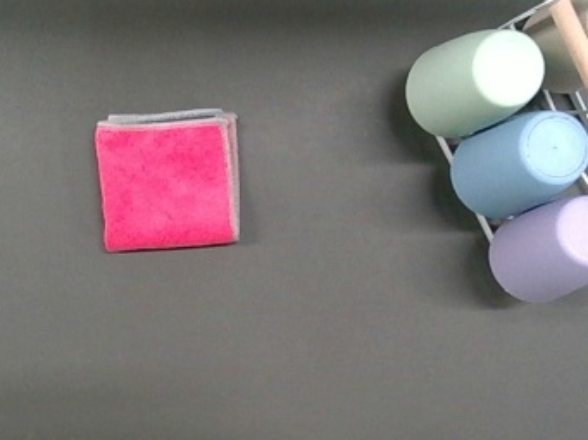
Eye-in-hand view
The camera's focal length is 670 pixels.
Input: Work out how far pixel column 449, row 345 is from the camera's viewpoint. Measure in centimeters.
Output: Looks like 63.6 centimeters.
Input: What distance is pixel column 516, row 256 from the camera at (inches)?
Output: Approximately 21.1 inches.
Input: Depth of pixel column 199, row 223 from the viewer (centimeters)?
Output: Around 59.9 centimeters.
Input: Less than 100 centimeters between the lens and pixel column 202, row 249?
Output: Yes.
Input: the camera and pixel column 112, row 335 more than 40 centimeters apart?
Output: Yes.
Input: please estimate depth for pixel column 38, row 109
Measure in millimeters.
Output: Pixel column 38, row 109 sits about 602 millimeters away.
